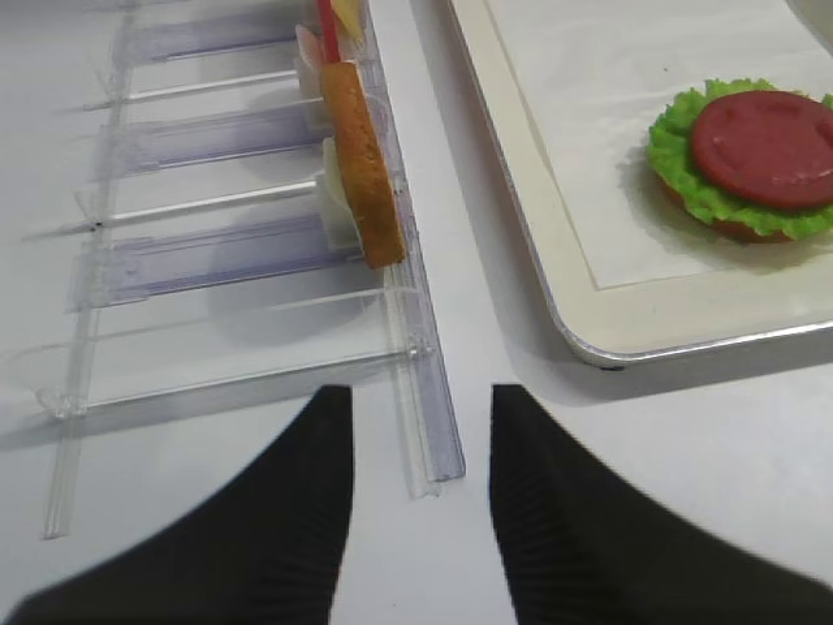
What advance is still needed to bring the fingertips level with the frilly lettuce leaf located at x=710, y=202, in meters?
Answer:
~0.216 meters
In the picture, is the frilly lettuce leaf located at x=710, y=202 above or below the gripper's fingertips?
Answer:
above
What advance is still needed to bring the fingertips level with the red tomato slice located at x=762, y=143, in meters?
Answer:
~0.237 meters
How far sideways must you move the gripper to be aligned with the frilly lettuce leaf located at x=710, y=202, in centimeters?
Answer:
right 15.0 centimeters
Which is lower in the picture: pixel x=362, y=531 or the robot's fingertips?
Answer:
pixel x=362, y=531
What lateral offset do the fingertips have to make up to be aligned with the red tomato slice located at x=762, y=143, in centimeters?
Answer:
right 18.2 centimeters
